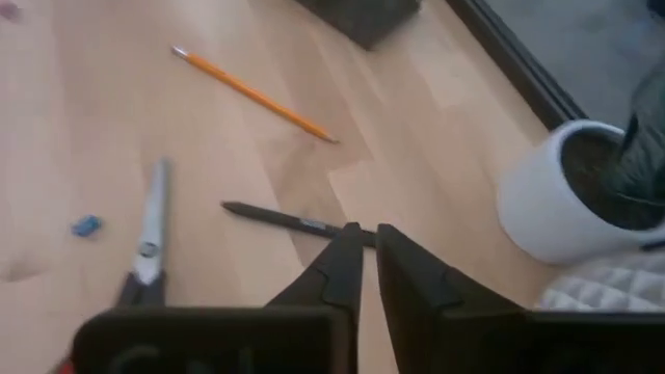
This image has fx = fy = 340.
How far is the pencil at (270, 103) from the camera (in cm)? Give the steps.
True size ~ 18.6 cm
Edge pixels: (173, 47), (337, 142)
Apparent size = sqrt((337 - 173)**2 + (142 - 47)**2) = 190 px
Depth = focal length * true size / apparent size = 340 * 18.6 / 190 = 33.3 cm
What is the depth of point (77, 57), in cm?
30.9
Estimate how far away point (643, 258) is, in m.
0.194
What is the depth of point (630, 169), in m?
0.225
